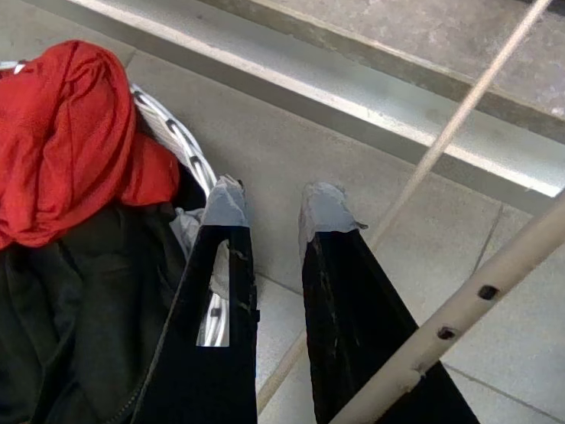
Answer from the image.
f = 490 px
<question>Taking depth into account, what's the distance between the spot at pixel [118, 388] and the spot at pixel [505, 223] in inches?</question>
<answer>21.9</answer>
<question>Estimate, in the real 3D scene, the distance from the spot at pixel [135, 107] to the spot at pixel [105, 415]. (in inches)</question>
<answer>9.6</answer>
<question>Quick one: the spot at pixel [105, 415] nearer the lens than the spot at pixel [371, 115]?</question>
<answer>yes</answer>
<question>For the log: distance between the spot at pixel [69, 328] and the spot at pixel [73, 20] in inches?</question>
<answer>23.3</answer>
